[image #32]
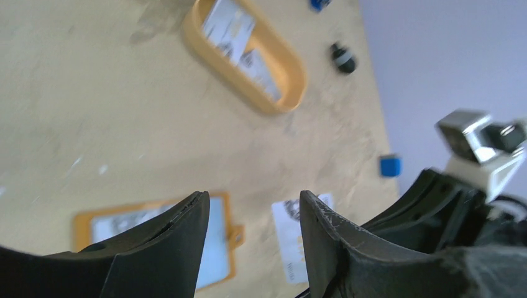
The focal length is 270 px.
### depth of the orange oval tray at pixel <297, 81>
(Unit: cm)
42.2 centimeters.

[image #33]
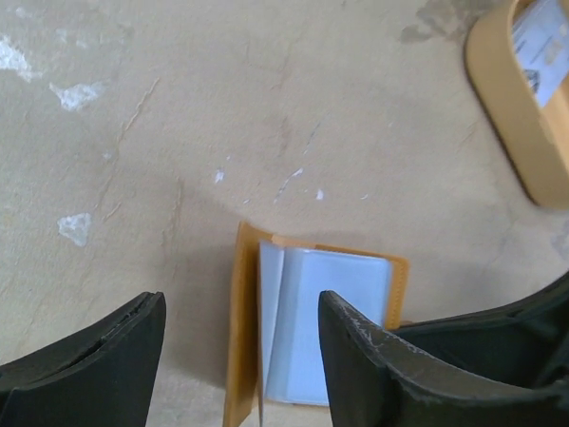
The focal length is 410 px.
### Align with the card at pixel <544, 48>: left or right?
Right.

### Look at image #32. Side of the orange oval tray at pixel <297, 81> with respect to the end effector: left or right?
Right.

